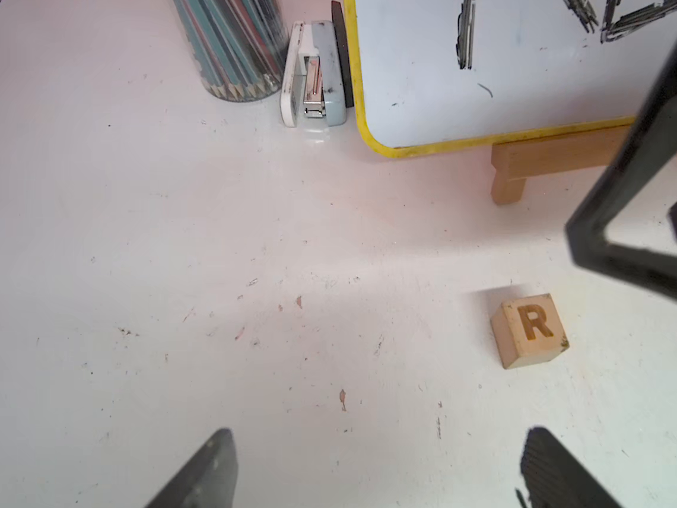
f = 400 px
Q: If I want the jaws centered on the wooden stand at (537, 156) vertically in the wrist view, how far up or down do I go?
A: Up 1.3 cm
Q: Is the wooden stand at (537, 156) sitting left or right of the fingertips?
A: Right
Q: Compute the displacement from the fingertips to the whiteboard at (549, 80) in the end-effector frame.
A: Right 10.2 cm; up 5.3 cm; forward 18.7 cm
Q: quick check: the light-wood cube at (525, 320) left or right of the tool tip
A: Right
